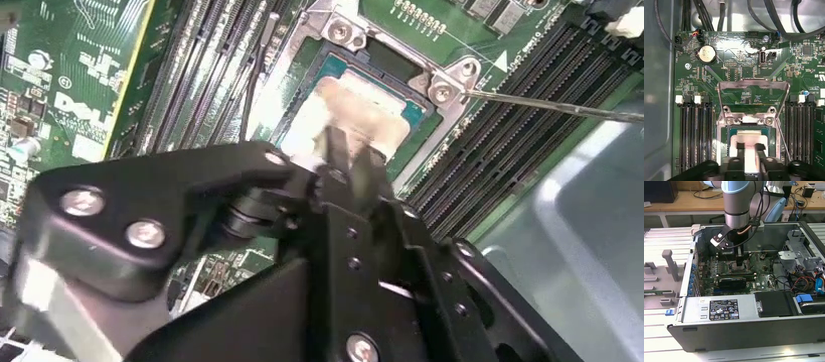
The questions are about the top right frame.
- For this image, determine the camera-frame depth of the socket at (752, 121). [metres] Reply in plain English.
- 0.174 m, roughly.
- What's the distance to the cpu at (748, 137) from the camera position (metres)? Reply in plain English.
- 0.170 m or so.
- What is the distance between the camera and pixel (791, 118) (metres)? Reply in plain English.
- Maybe 0.176 m.
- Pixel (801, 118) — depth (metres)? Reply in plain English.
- Approximately 0.175 m.
